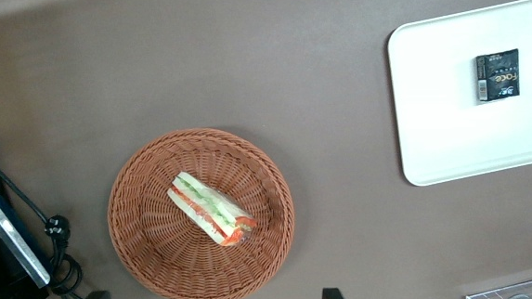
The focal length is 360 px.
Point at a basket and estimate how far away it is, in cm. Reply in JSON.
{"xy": [149, 252], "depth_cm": 61.8}
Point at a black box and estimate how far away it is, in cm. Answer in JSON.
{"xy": [496, 74], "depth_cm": 55.8}
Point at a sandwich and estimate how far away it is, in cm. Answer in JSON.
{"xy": [213, 209], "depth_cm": 52.3}
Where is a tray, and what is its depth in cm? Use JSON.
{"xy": [437, 112], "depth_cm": 59.5}
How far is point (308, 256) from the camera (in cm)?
64.6
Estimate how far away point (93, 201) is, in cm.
61.6
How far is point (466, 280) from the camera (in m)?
0.664
